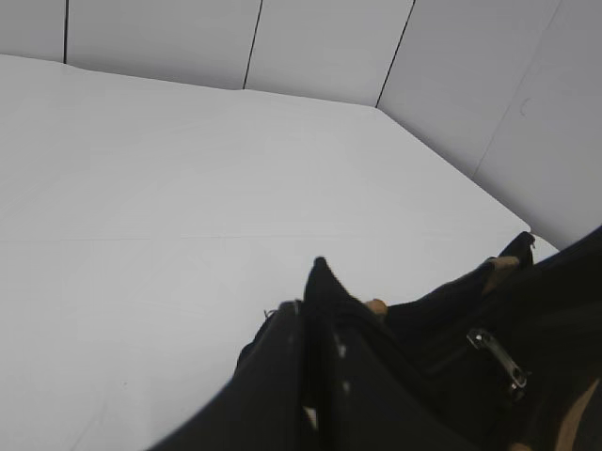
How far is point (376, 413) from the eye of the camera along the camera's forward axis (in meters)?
0.071

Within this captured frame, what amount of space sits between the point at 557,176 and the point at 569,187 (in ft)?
0.085

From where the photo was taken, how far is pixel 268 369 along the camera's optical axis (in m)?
0.083

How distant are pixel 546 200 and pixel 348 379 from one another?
75.3 cm

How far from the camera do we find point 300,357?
0.296 ft

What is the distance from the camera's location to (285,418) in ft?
0.225

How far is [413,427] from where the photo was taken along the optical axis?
67 millimetres

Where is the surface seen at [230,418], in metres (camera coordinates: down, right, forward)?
(0.030, -0.011, 0.068)

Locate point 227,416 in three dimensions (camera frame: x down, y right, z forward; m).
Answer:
(0.030, -0.011, 0.069)

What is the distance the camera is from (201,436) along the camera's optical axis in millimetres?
63

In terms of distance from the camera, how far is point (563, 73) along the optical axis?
0.701 metres

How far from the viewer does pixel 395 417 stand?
7.0 centimetres

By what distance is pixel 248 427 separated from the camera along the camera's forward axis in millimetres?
66

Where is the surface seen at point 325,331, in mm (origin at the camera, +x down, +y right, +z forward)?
(25, 5, 99)

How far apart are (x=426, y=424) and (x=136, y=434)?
11.55 inches

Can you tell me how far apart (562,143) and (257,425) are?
76.7cm
